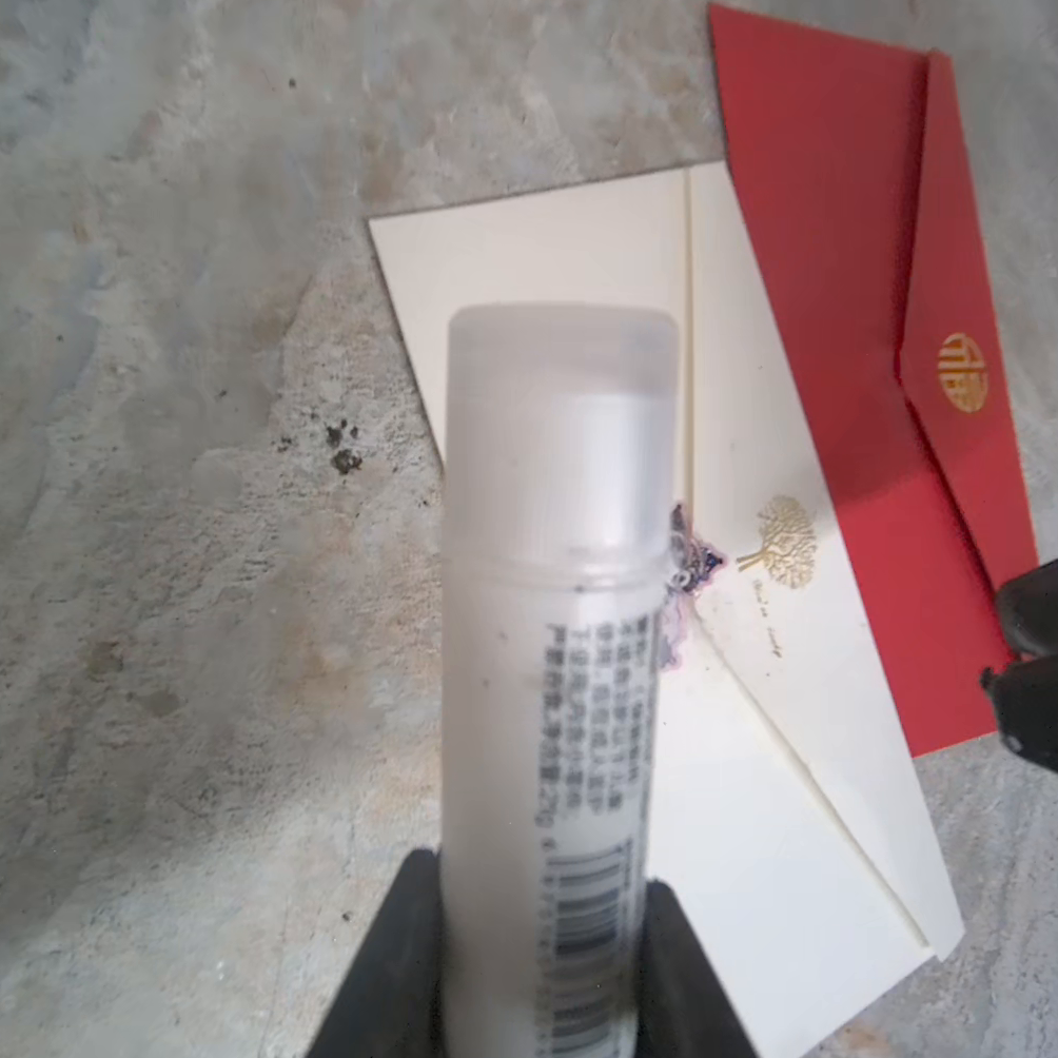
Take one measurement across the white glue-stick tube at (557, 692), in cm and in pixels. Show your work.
Physical size ≈ 2.2 cm
Edges: (443, 688), (655, 696)
Size in the image = √((655 - 443)² + (696 - 688)²) = 212 px
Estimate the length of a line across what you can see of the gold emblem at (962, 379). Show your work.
Physical size ≈ 2.6 cm
Edges: (959, 333), (965, 412)
Size in the image = √((965 - 959)² + (412 - 333)²) = 79 px
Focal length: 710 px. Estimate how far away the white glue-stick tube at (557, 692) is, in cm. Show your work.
Depth = focal length × physical size / size in the image = 710 × 2.2 / 212 = 7.4 cm
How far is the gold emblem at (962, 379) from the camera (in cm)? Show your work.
Depth = focal length × physical size / size in the image = 710 × 2.6 / 79 = 23.4 cm
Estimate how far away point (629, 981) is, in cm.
7.8
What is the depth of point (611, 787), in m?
0.073
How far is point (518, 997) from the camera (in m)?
0.075
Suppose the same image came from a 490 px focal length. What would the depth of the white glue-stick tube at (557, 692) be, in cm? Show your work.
Depth = focal length × physical size / size in the image = 490 × 2.2 / 212 = 5.1 cm
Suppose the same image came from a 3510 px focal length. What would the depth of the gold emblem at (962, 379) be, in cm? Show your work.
Depth = focal length × physical size / size in the image = 3510 × 2.6 / 79 = 115.5 cm
